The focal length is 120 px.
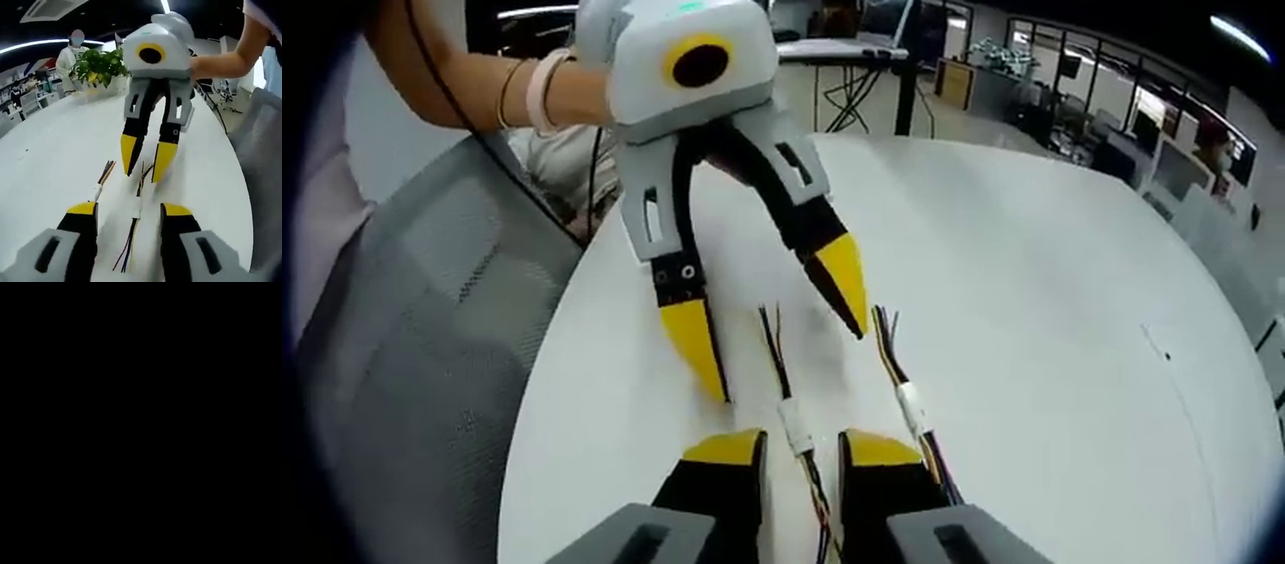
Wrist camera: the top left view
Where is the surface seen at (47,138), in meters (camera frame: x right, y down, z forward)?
(-0.317, -0.012, 0.335)

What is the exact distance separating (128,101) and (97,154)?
0.482ft

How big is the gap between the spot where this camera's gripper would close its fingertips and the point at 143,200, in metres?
0.054

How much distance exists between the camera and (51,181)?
0.618ft

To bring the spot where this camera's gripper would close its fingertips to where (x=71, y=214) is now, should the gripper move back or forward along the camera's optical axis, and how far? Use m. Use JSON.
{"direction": "back", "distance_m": 0.048}

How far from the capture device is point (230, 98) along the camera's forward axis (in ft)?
9.221

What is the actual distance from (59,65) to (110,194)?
67.39 inches

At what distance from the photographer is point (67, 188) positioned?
0.583 ft

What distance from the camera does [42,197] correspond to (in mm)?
154

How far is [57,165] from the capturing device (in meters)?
0.226

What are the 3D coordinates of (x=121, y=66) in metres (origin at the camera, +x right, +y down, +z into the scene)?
(-0.105, -0.431, 0.620)

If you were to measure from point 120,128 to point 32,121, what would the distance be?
638mm

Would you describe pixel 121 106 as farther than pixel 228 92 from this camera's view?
No

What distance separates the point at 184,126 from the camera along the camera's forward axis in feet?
0.435

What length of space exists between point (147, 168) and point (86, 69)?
691mm

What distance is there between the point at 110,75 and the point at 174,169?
0.619m

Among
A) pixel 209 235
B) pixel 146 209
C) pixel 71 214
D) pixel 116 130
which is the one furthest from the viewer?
pixel 116 130

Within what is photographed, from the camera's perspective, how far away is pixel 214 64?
0.629 ft

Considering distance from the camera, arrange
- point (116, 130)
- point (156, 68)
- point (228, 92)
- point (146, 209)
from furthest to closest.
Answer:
point (228, 92), point (116, 130), point (146, 209), point (156, 68)

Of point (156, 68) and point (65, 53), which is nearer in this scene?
point (156, 68)

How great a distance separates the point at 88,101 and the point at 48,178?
0.578m

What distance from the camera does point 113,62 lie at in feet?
1.876

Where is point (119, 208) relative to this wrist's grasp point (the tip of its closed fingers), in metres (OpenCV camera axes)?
(-0.017, 0.038, 0.031)

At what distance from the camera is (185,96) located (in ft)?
0.443

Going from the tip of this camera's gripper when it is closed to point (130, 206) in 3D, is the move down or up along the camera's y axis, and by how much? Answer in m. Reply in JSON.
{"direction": "down", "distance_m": 0.036}

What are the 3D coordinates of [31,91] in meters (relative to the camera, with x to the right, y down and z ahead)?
(-2.536, -1.229, 1.903)

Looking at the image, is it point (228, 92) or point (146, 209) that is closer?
point (146, 209)
